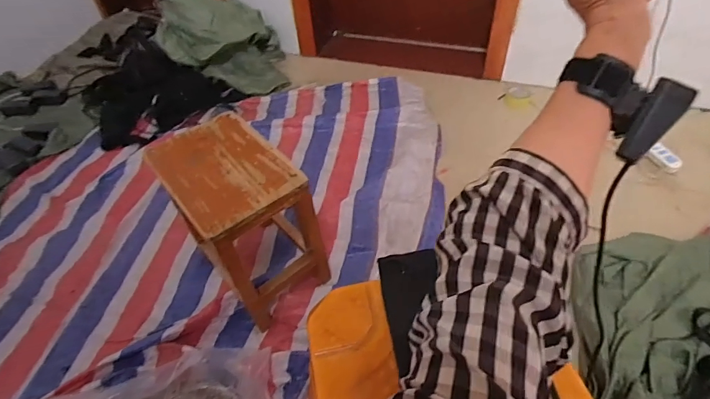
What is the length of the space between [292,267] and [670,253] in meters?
0.971

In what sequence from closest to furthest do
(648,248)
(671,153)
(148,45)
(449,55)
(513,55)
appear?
(648,248)
(671,153)
(513,55)
(148,45)
(449,55)

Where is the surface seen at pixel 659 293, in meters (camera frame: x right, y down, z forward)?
(0.759, 0.233, 1.015)

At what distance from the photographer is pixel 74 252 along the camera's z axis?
162.7 cm

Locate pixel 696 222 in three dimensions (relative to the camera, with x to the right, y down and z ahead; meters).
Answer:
(1.046, 0.071, 1.247)

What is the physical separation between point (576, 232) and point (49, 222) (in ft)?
6.759

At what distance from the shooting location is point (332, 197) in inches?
54.06

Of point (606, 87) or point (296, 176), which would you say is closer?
point (606, 87)

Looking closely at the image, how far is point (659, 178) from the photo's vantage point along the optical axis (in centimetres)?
133.9

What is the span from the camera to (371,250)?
1226 mm

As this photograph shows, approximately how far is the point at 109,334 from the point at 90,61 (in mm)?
1634

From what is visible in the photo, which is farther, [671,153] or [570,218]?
[671,153]

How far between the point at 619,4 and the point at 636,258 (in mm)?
995

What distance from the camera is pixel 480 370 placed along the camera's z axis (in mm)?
208

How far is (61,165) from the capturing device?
6.455 ft

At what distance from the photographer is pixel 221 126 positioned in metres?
0.993

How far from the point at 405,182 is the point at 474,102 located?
603 millimetres

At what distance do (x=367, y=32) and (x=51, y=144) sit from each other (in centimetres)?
173.9

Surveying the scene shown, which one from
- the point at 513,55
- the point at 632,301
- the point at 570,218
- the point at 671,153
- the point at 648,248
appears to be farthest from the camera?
the point at 513,55

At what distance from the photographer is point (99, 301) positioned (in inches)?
54.11

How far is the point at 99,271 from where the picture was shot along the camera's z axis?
1.472 metres

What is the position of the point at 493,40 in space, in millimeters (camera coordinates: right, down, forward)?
(579, -664, 1696)
